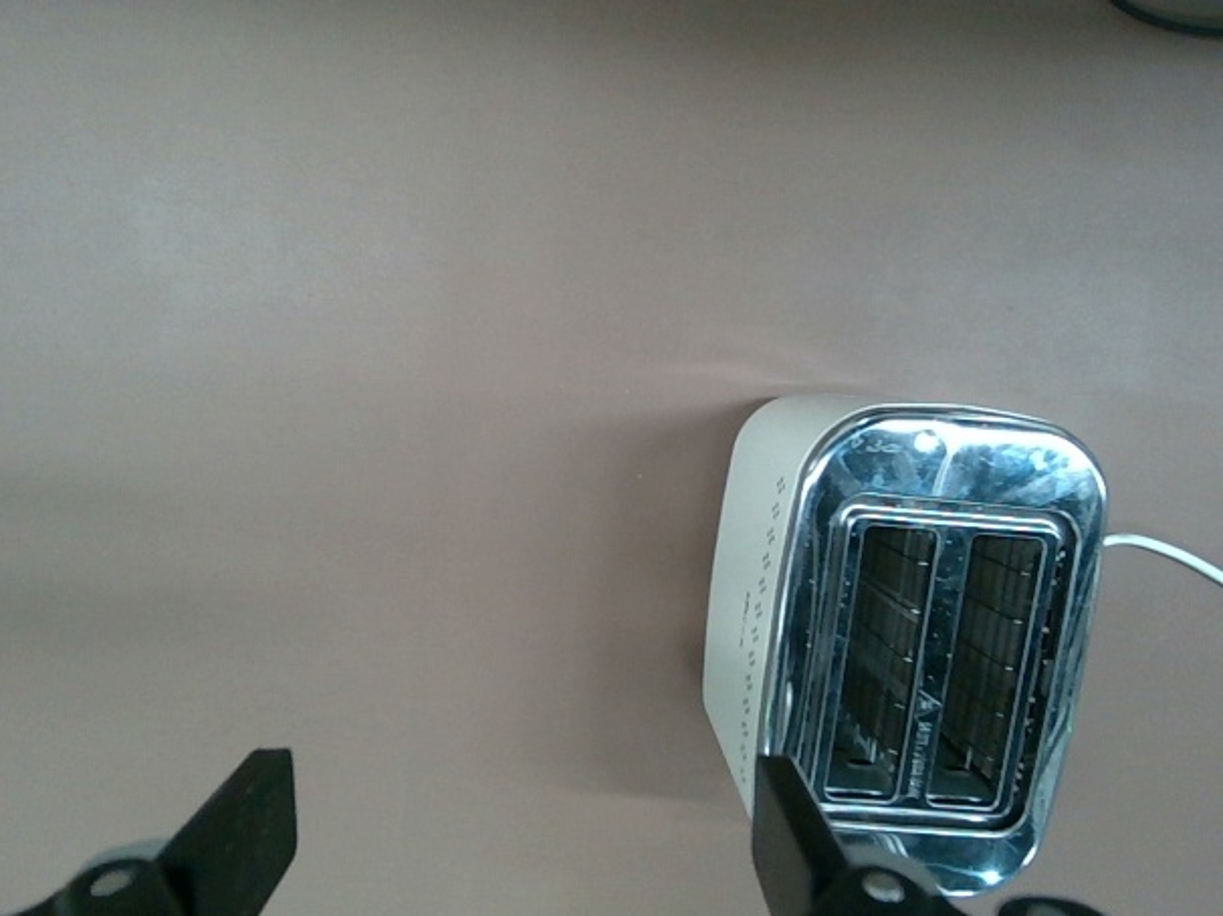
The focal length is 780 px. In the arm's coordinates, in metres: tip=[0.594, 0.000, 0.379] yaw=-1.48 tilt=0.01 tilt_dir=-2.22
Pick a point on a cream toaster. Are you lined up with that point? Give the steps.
Cream toaster: pixel (919, 644)
Where the gripper would land: (556, 505)
Gap right in the picture ≈ 0.179 m
Gap up in the picture ≈ -0.046 m
Picture right, in the arm's axes = (cos(yaw), sin(yaw)) = (cos(-1.48), sin(-1.48)) = (0.091, -0.996)
Picture up, in the arm's axes = (-sin(yaw), cos(yaw)) = (0.996, 0.091)
Move = gap right × picture right + gap up × picture up = 0.179 × (0.091, -0.996) + (-0.046) × (0.996, 0.091) = (-0.030, -0.182) m
Target = tip + move = (0.594, 0.000) + (-0.030, -0.182) = (0.564, -0.182) m
Distance to move = √((-0.030)² + (-0.182)²) = 0.184 m
Lined up (within 0.02 m)? 0.184 ≥ 0.02, so no
